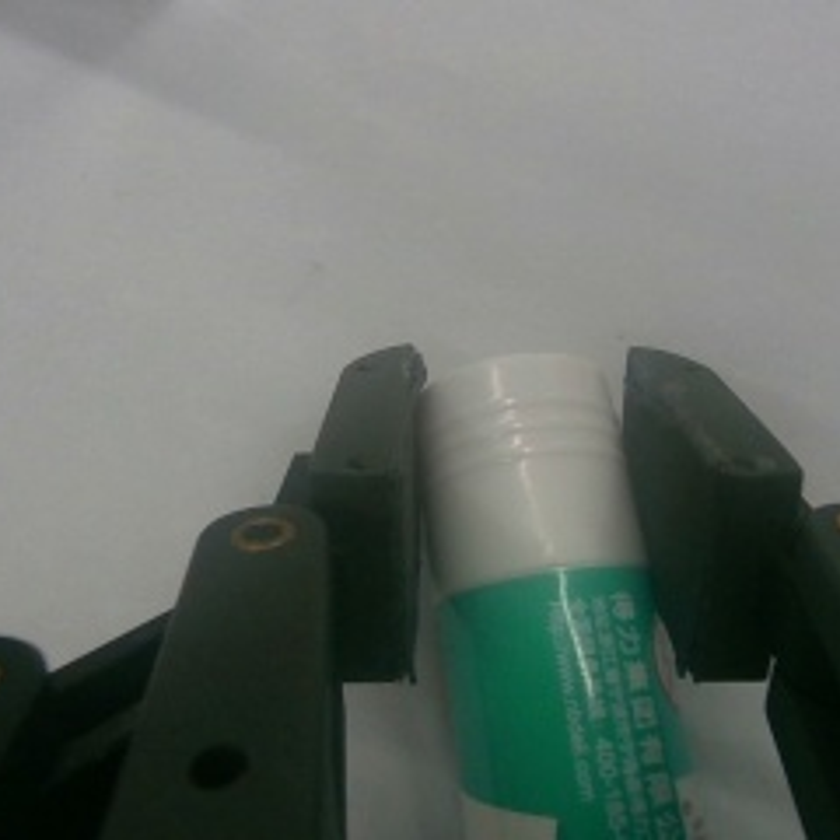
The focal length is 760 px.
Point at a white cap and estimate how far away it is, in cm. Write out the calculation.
Pixel: (526, 505)
Edges: (503, 357), (538, 567)
Size in pixels = √((538 − 503)² + (567 − 357)²) = 213 px
Physical size ≈ 2.6 cm
Depth = focal length × physical size ÷ size in pixels = 760 × 2.6 ÷ 213 = 9.3 cm
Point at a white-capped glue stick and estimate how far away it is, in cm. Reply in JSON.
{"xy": [575, 761], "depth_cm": 7.4}
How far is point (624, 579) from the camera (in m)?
0.083
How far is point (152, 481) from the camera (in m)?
0.111
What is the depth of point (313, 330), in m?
0.120
